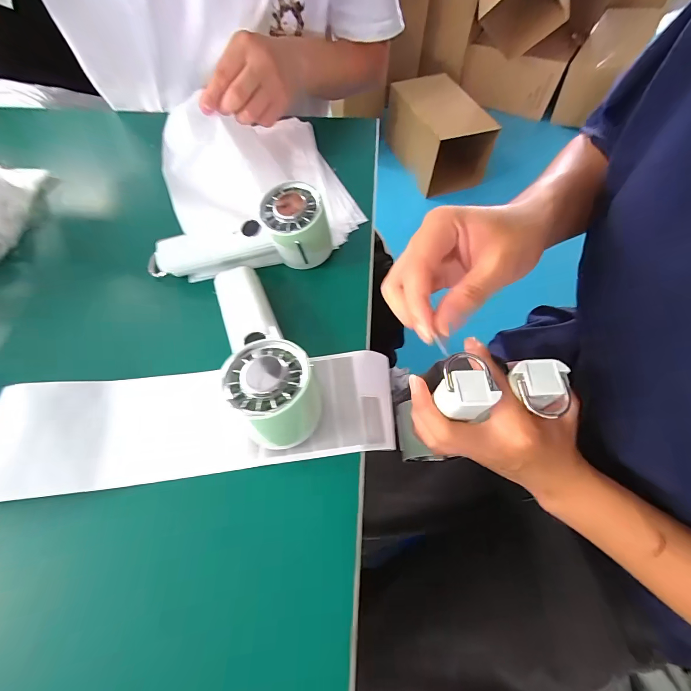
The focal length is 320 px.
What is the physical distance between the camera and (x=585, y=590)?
324 millimetres

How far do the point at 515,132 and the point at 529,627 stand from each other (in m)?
2.086

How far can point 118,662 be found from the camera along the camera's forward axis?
1.046 feet

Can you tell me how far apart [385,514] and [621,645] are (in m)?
0.231

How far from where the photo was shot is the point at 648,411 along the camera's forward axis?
0.898ft

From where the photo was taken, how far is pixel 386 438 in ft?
0.888

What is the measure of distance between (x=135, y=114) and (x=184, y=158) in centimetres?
23.5

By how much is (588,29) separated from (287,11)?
2027mm

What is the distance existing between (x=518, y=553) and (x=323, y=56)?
2.230ft

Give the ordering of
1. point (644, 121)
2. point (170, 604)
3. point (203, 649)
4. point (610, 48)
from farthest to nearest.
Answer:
point (610, 48)
point (170, 604)
point (203, 649)
point (644, 121)

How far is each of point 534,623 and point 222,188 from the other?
1.866 ft

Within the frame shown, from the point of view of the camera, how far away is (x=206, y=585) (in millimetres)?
391

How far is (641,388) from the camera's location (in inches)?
10.97

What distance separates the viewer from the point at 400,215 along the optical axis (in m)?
1.405

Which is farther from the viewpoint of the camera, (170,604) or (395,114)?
(395,114)

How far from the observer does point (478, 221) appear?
216 mm

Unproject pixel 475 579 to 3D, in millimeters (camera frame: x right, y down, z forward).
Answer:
(148, 266, 364)

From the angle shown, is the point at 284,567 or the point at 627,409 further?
the point at 284,567

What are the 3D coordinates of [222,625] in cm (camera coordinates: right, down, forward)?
(-13.6, 30.9, 35.2)

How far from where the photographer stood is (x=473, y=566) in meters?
0.373

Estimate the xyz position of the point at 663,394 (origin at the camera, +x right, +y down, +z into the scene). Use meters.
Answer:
(0.259, 0.040, 0.260)

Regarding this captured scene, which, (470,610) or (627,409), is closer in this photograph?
(627,409)

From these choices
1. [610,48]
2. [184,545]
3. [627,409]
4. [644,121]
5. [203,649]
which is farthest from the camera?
[610,48]
